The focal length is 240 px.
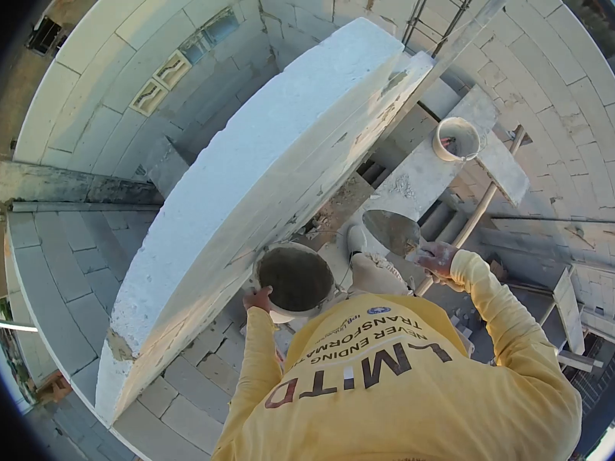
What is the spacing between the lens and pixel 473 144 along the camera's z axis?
3.397 feet

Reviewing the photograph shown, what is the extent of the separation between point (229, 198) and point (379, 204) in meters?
1.157

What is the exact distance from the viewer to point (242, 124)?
0.747 ft

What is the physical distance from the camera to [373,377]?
0.205m

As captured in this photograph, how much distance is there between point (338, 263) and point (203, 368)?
0.935m

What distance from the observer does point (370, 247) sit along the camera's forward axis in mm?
1266

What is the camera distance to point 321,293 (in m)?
0.829

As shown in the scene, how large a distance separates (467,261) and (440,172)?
1.059 meters

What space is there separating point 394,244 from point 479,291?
24.6cm

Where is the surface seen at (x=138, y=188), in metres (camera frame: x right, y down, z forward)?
(-1.317, -0.311, 1.466)

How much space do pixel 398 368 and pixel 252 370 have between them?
1.090 feet

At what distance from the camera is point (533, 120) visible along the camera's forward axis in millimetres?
916

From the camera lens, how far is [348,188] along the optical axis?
3.073 m

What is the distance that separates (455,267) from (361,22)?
425 mm

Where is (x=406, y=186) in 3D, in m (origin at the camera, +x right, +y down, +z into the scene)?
(0.559, -0.248, 1.247)

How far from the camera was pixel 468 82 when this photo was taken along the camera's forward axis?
1199mm

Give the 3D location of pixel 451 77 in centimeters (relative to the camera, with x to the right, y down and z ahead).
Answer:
(106.1, -116.9, 125.5)

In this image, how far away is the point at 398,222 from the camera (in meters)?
0.532
